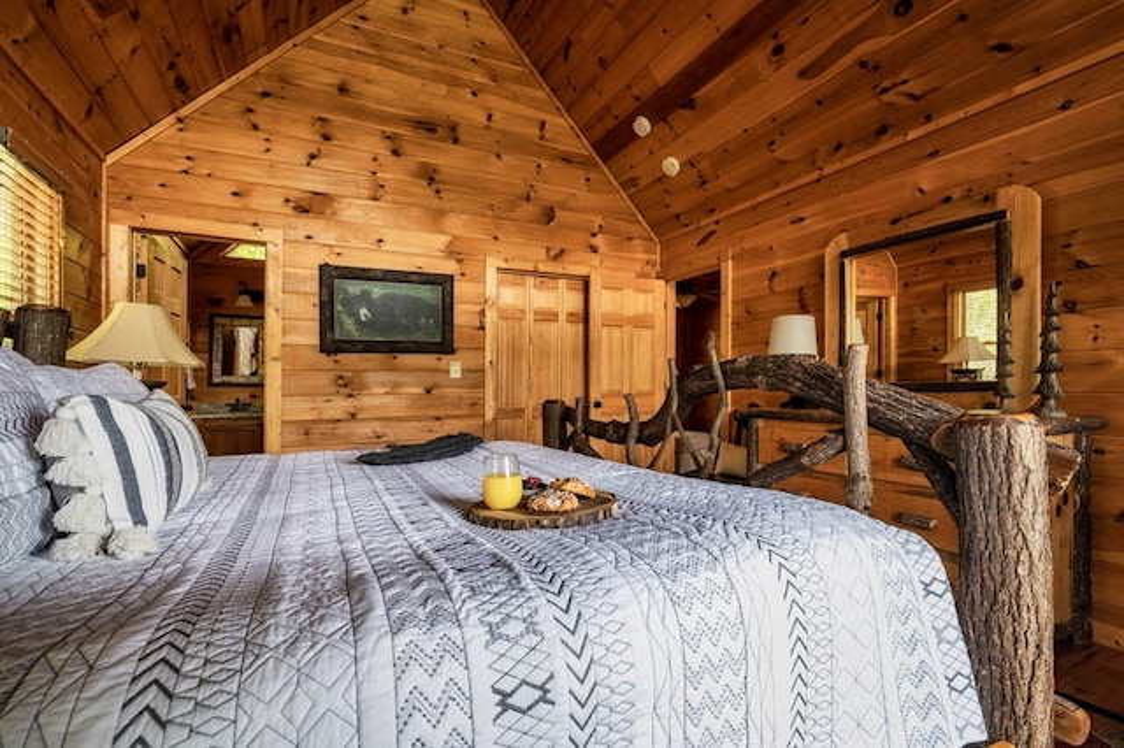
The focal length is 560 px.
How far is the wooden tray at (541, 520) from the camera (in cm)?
107.0
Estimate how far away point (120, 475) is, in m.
0.909
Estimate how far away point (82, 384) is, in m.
1.426
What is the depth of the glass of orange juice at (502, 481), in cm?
116.0
